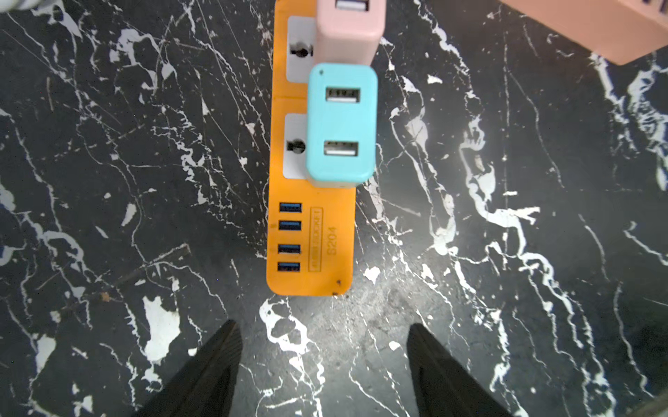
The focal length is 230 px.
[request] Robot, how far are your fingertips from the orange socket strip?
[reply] 5.5 centimetres
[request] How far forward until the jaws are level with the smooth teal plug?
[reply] 2.3 centimetres
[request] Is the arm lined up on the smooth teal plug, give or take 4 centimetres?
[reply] no
